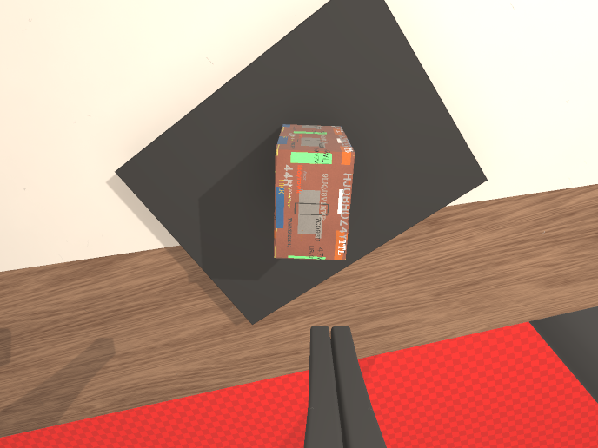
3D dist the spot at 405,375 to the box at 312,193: 130 centimeters
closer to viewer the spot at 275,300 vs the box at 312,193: The box at 312,193
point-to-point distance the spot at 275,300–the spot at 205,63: 19 centimeters
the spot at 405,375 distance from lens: 137 centimeters
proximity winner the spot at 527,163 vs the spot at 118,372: The spot at 527,163
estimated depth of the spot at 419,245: 36 centimeters
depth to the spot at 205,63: 31 centimeters
